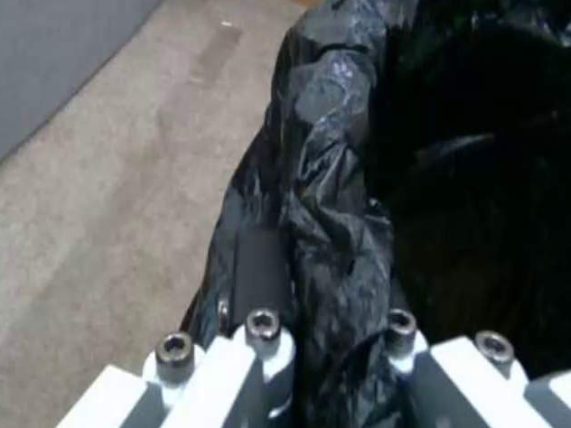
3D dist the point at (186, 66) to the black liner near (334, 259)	749 mm.
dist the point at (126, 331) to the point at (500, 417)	441 mm.
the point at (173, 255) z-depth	537 mm.
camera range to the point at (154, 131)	668 mm.
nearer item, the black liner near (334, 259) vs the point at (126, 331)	The black liner near (334, 259).
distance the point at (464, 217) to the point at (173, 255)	388 mm.
